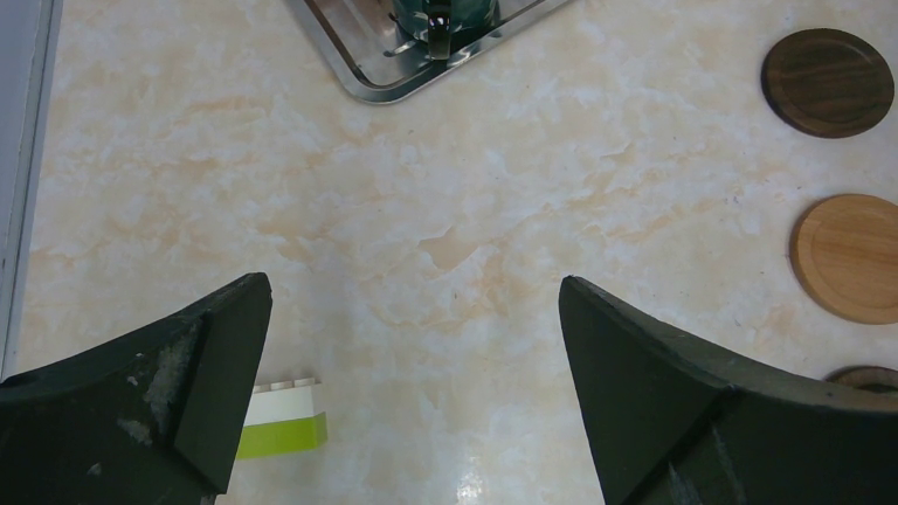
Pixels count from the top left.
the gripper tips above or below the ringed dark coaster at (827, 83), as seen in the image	Below.
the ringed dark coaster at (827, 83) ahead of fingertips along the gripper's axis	0.24 metres.
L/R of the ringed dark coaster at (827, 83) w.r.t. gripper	Right.
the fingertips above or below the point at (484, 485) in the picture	Above.
